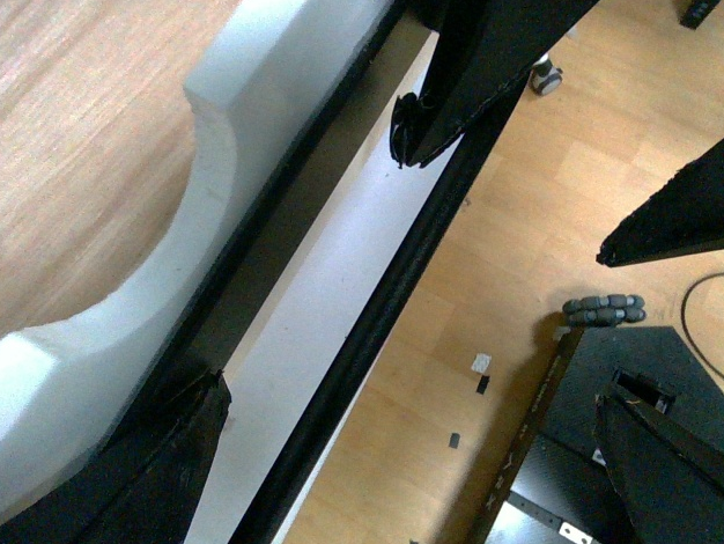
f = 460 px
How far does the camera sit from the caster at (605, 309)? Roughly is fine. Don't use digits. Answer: eighty-three centimetres
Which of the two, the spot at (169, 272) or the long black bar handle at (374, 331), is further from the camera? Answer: the long black bar handle at (374, 331)
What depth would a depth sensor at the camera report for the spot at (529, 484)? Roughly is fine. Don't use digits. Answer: seventy-six centimetres
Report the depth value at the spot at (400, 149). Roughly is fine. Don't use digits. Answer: eleven centimetres
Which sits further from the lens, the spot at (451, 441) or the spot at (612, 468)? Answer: the spot at (451, 441)
